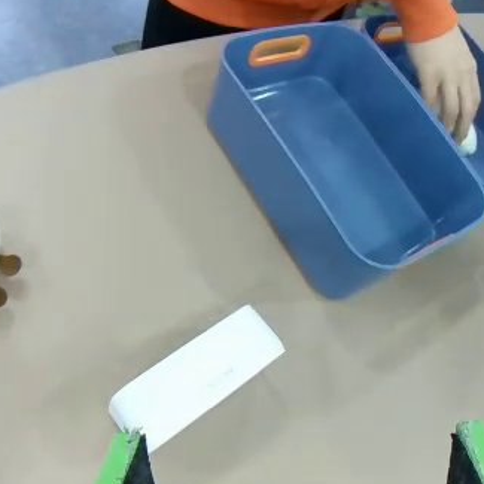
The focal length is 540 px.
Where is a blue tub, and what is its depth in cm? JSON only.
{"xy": [356, 176], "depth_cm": 60.3}
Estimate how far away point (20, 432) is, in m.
0.38
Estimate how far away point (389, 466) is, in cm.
49.1
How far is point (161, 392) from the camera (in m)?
0.37
